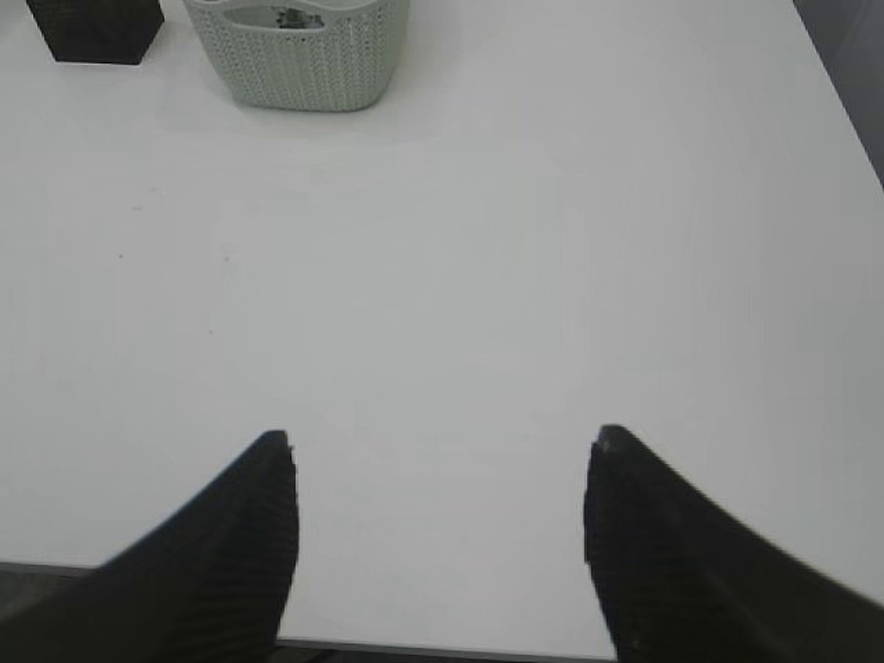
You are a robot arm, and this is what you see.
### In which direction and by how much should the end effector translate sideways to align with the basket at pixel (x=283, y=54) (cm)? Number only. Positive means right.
-9.9

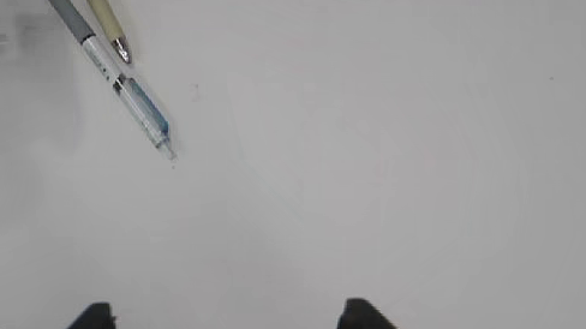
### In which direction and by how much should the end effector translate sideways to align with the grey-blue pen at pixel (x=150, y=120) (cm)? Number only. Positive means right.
-4.2

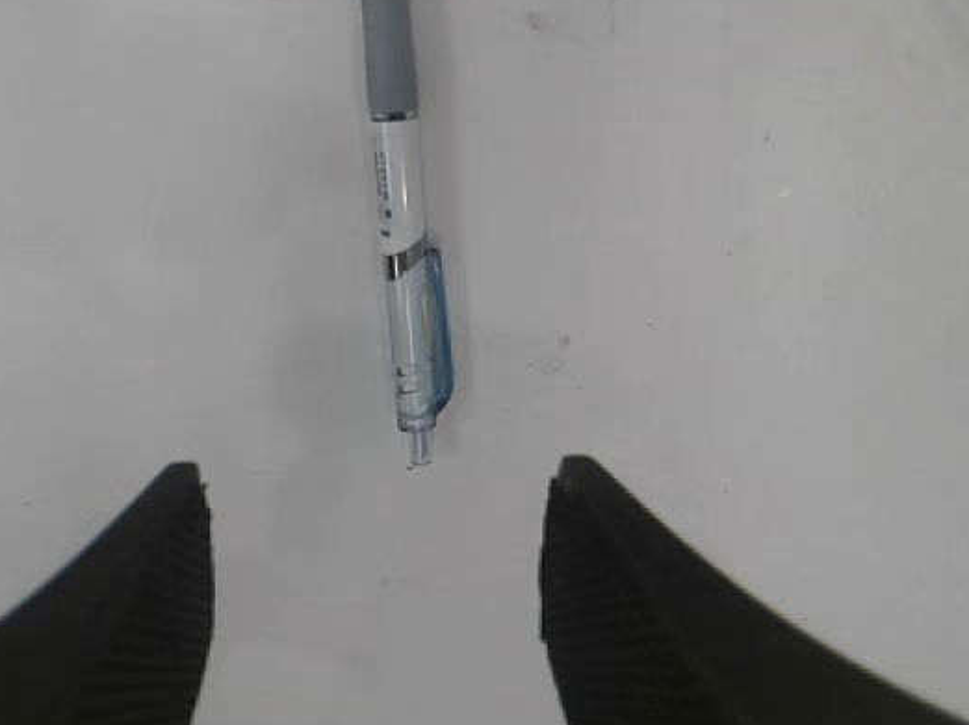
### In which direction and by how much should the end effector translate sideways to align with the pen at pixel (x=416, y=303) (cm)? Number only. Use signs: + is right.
+1.3

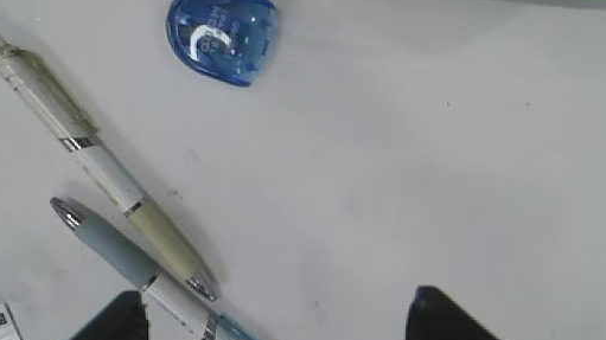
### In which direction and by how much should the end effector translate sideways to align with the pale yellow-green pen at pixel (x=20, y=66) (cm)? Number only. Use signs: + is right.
-10.1

